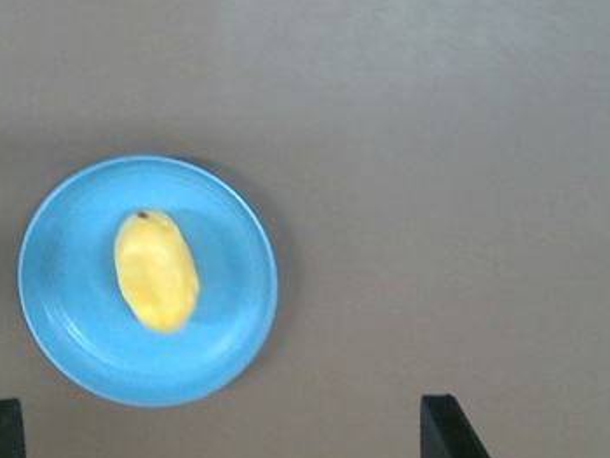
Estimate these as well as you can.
Is it false that the oval yellow potato is smaller than the blue plate at (82,323) in real life? Answer in JSON.
=> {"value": "no"}
If the blue plate at (82,323) were laid flat and centered on top of the oval yellow potato, would it overhang the edges? Answer in JSON.
=> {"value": "yes"}
Would cropping away the right half of the photo leave the blue plate at (82,323) in it? Answer in JSON.
=> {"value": "yes"}
